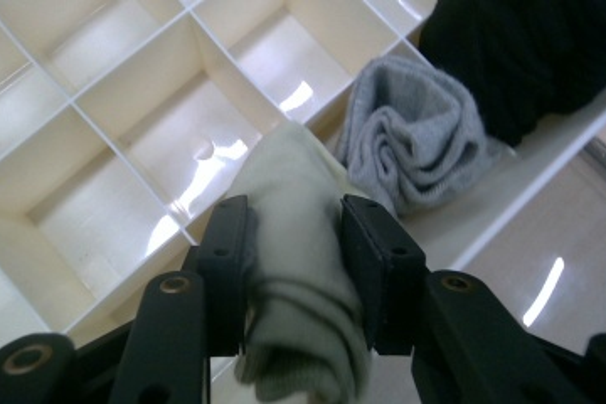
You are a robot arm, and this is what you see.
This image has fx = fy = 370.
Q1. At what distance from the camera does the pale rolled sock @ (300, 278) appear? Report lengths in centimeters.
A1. ~8.4cm

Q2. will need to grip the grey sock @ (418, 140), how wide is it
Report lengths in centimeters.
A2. ~5.5cm

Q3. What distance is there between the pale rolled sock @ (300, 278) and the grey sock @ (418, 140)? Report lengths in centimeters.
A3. ~6.1cm

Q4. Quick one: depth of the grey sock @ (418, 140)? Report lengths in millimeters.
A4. ~112mm

